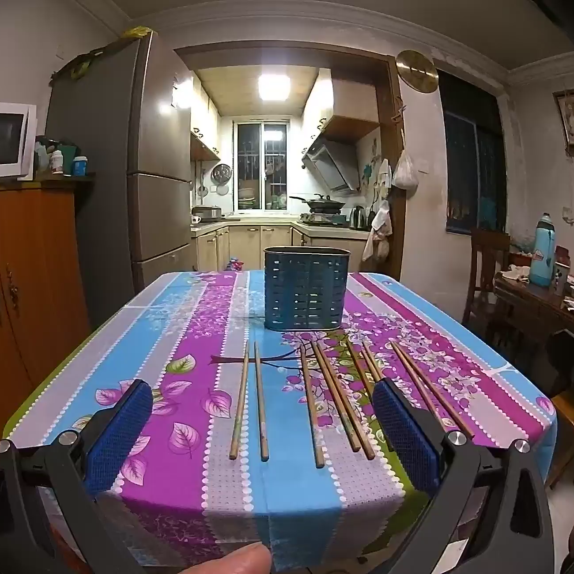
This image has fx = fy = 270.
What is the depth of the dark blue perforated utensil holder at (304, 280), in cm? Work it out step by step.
True span ~ 14.3 cm
Opposite edges: (265, 288), (345, 288)
Span in pixels = 345 - 265 = 80 px
Distance from the camera = focal length * true span / span in pixels = 270 * 14.3 / 80 = 48.3 cm
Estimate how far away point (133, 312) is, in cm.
56.0
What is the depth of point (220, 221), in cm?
316.0
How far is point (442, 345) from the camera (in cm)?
41.5
